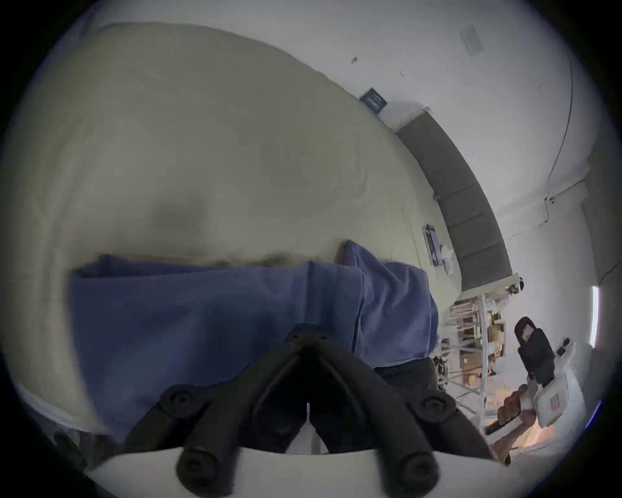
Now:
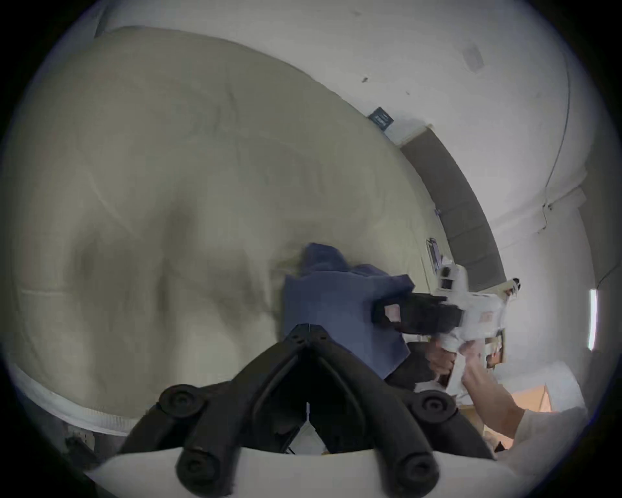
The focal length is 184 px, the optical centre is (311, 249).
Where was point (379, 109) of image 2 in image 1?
[371, 90]
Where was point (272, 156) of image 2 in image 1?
[196, 114]
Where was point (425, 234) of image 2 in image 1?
[422, 221]
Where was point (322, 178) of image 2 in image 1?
[267, 137]
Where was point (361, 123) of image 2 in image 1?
[347, 100]
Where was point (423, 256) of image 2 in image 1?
[418, 245]
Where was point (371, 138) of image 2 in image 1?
[358, 115]
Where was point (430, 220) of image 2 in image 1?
[428, 206]
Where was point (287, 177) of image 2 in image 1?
[208, 134]
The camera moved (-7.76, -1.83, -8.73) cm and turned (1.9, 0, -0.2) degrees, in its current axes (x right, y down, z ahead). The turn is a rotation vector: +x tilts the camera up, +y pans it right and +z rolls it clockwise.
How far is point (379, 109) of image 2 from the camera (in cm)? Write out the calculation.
Same point in image 1: (371, 90)
Lens distortion: too large to triangulate
Depth by eye ≈ 93.0 cm
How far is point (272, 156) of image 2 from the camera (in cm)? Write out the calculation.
Same point in image 1: (196, 114)
Lens distortion: too large to triangulate
Depth by eye ≈ 24.1 cm
